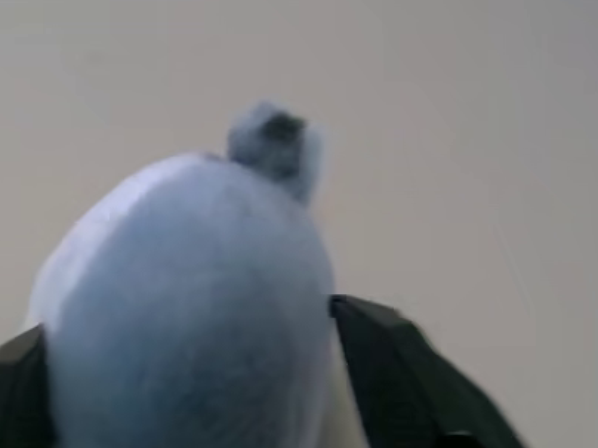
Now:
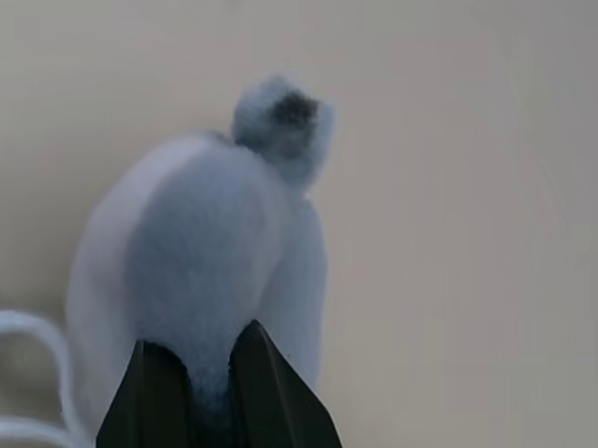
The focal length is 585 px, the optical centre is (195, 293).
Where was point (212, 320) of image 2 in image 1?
moved
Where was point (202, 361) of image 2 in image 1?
moved
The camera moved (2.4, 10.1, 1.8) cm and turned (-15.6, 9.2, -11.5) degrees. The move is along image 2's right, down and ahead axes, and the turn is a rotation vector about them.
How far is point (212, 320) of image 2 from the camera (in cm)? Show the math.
In image 1: it moved, so can't triangulate
Depth by eye: about 11.7 cm
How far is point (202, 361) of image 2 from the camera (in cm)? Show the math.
In image 1: it moved, so can't triangulate
Depth by eye: about 11.5 cm
